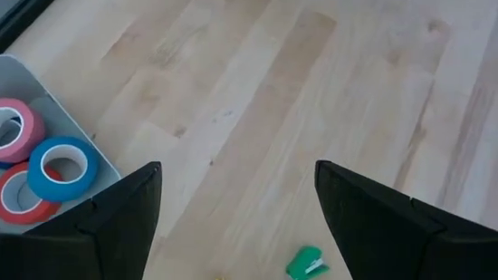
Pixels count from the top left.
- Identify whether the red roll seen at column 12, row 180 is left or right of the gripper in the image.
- left
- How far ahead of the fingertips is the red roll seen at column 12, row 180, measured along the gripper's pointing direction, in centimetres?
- 15.3 centimetres
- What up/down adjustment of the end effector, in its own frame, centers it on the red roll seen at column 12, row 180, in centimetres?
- down 10.0 centimetres
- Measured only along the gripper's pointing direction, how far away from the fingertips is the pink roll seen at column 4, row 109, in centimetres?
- 17.5 centimetres
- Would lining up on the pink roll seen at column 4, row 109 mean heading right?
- no
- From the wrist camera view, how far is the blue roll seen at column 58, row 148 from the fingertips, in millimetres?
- 244 millimetres
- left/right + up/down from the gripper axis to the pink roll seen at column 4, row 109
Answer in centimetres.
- left 21.4 centimetres, then down 3.2 centimetres
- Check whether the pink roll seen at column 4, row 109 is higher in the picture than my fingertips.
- yes
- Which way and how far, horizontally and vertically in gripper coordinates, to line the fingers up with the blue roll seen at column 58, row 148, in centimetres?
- left 16.3 centimetres, then down 7.1 centimetres
